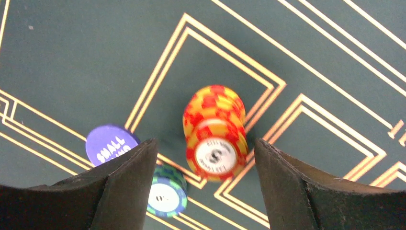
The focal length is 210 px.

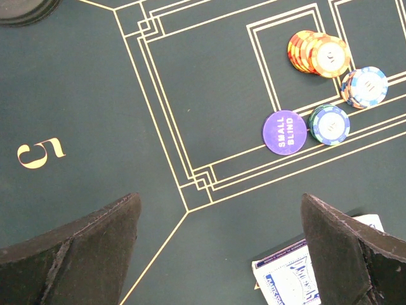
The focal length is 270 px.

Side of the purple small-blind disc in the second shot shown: right.
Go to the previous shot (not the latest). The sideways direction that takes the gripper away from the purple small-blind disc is right.
